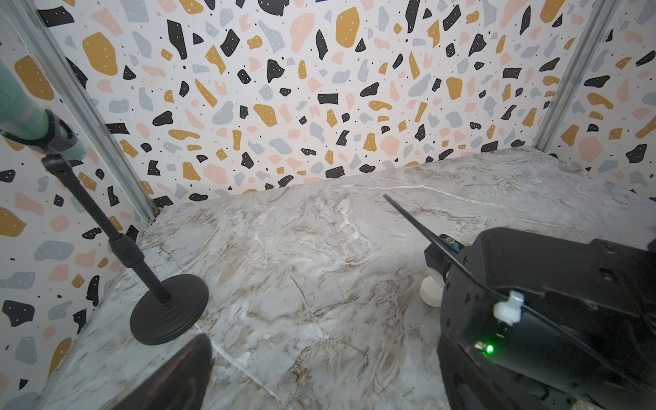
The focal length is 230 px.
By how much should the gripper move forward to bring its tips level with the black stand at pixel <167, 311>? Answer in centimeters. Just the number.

20.3

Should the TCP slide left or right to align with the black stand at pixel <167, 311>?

left

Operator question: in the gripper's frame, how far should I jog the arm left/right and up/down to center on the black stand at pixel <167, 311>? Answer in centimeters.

left 24.3, down 19.9

